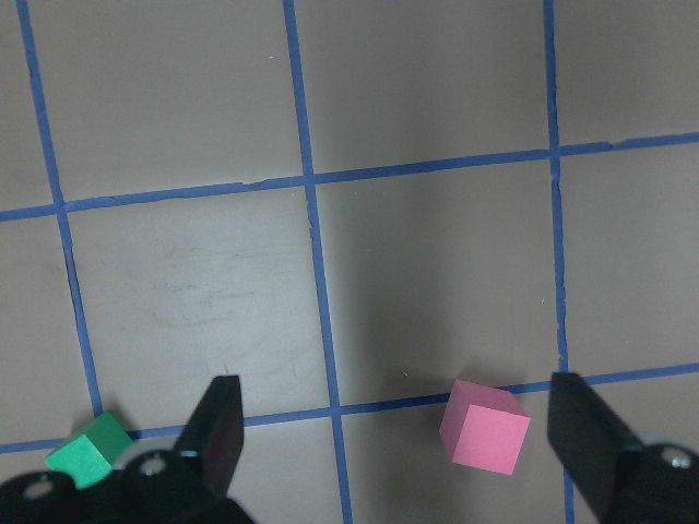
(1) Please give the horizontal and the vertical move that line up the jaws with the pink cube at x=484, y=426. Reply in plain English.
Solution: In the plane at right angles to the fingers, the tool must move to align with the pink cube at x=484, y=426 by 9.9 cm to the right and 17.7 cm down.
(2) How big is the sideways gap from the hand to the green cube at x=85, y=455, and which way? Reply in plain English.
Solution: Measured left/right from the fingertips, the green cube at x=85, y=455 sits 27.1 cm to the left.
(3) With 20 cm more along my pointing direction, would I still be short of the green cube at x=85, y=455? Write 1 for yes and 0 for no.
Solution: 1
(4) Along the gripper's forward direction, how far do the fingertips have left to the pink cube at x=484, y=426? Reply in plain English.
Solution: Only counting the approach direction, the pink cube at x=484, y=426 is forward of the fingertip plane by 28.6 cm.
(5) How far should the fingers shift up or down, in the wrist frame, to be in line with the green cube at x=85, y=455? Reply in plain English.
Solution: In the wrist camera image, the vertical offset of the green cube at x=85, y=455 from the gripper's pointing line is 20.4 cm down.
